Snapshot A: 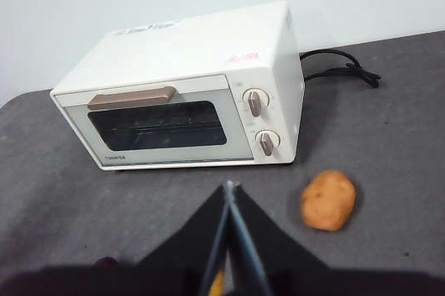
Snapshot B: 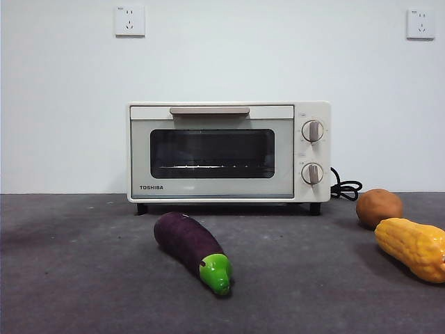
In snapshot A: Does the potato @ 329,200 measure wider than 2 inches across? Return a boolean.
true

